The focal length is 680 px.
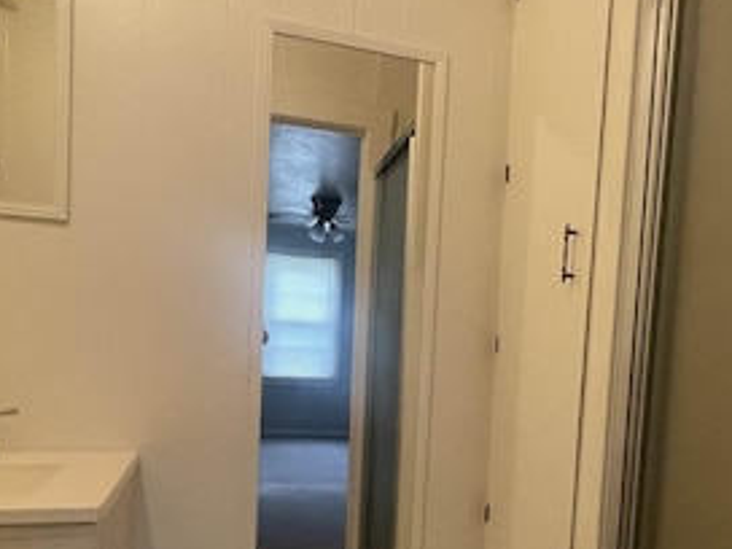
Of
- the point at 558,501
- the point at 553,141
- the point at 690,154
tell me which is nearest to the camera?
the point at 690,154

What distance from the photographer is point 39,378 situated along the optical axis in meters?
1.64

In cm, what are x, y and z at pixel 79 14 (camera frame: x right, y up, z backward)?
(-59, 53, -173)

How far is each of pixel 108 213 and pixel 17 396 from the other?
45 cm

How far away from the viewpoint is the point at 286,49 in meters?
1.80

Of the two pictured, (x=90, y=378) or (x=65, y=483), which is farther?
(x=90, y=378)

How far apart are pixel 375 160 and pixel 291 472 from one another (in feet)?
2.75

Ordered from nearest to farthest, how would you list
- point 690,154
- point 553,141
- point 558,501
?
point 690,154, point 558,501, point 553,141

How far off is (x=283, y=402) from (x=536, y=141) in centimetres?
89

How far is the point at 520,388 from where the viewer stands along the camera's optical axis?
1.54 meters

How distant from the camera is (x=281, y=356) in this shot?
175cm

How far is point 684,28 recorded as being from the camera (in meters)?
1.08

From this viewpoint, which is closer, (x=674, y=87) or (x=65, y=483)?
(x=674, y=87)

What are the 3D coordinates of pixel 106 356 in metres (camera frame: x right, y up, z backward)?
(-0.57, -0.21, -1.67)

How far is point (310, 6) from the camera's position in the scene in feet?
5.90

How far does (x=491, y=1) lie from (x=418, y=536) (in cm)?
140

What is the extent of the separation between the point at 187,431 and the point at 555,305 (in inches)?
36.3

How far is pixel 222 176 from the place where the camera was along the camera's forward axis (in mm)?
1733

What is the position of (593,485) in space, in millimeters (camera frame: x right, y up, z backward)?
(413, -381, -1120)

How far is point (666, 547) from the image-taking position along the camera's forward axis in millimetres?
944

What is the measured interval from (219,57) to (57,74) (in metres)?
0.34

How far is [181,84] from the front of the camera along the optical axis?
1.74m
